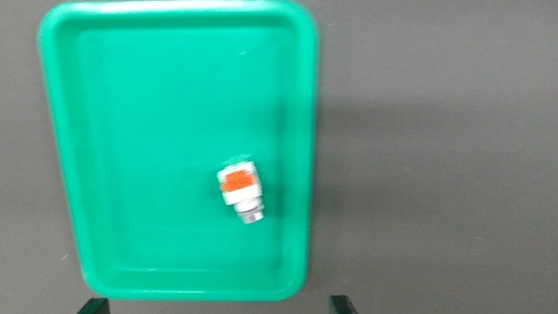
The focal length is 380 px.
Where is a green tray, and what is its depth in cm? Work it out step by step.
Location: (170, 90)
Edges: (178, 1), (178, 298)
Size in the image = 298 - 1 = 297 px
True size ≈ 33.0 cm
Distance = focal length · true size / size in the image = 380 · 33.0 / 297 = 42.2 cm
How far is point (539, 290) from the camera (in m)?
0.476
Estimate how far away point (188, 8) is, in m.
0.356
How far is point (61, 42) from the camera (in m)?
0.374
